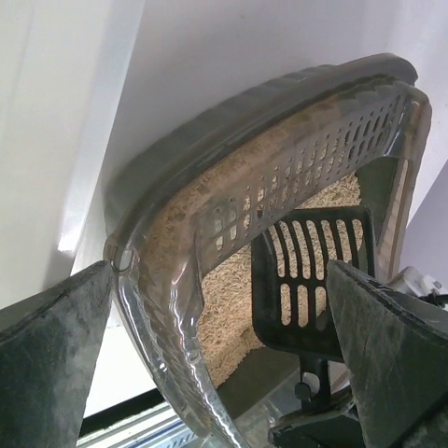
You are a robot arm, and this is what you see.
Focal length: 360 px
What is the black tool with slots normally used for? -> It is normally used for sifting and scooping clumps or waste out of cat litter.
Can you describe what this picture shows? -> A black slotted scoop is over a translucent grey-brown plastic litter box holding tan granules, with dark gripper fingers at the left and right edges and a pale surface around the box.
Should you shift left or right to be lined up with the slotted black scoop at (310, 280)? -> right
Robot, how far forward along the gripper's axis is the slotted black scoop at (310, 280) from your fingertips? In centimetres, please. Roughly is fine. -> 6
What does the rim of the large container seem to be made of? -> It seems to be made of shiny, see-through plastic with a greyish tint.
